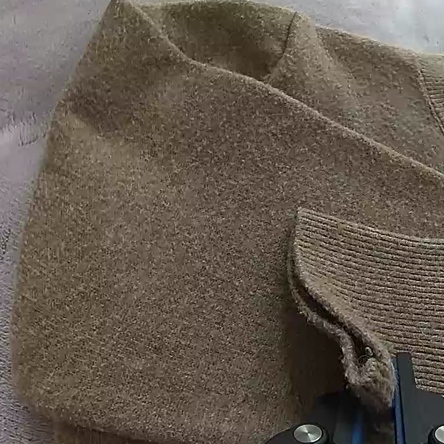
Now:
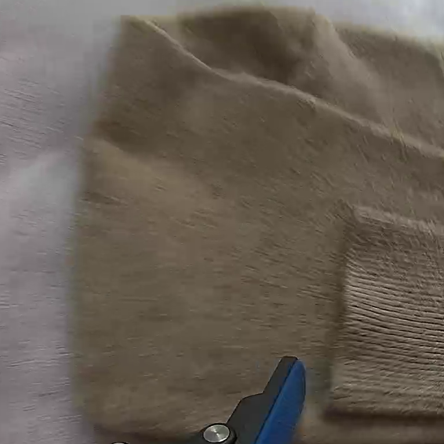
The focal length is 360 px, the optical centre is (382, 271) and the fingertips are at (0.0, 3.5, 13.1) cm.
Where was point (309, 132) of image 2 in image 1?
[278, 128]
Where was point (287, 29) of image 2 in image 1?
[268, 26]
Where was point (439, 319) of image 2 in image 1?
[386, 329]
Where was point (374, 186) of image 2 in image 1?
[338, 188]
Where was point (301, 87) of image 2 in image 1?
[275, 84]
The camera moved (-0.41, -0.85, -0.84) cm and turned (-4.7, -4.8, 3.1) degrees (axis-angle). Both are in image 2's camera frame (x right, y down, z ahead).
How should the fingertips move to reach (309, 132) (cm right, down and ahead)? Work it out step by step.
In image 1: (278, 128)
Lens distortion: large, but it has little effect on this depth
With the camera's turn undone = (278, 128) rotated by (4.7, 4.8, -3.1) degrees = (298, 101)
Shift in y = 101 - 132 = -31 px
Pixels from centre = 101 - 271 = -170 px
Depth = (focal length * move down - pixels from centre * move ahead) / shift = (360 * (-0.85) - (-170) * (-0.84)) / (-31) = (-306 - 142.8) / (-31) = -448.8 / (-31) = 14.5 cm
Right of the camera ~ -3.1 cm
Down from the camera ~ -6.0 cm
Offset = (right, down, depth) - fingertips = (-3.1, -6.0, 14.5) - (0.0, 3.5, 13.1) = (-3.1, -9.5, 1.4) cm
Between the fingers? no
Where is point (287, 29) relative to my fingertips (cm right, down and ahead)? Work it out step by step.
In image 1: (268, 26)
Lens distortion: too large to triangulate
Estimated depth ~ 13.6 cm
Right of the camera ~ -4.4 cm
Down from the camera ~ -11.3 cm
Offset = (right, down, depth) - fingertips = (-4.4, -11.3, 13.6) - (0.0, 3.5, 13.1) = (-4.4, -14.8, 0.5) cm
Between the fingers? no
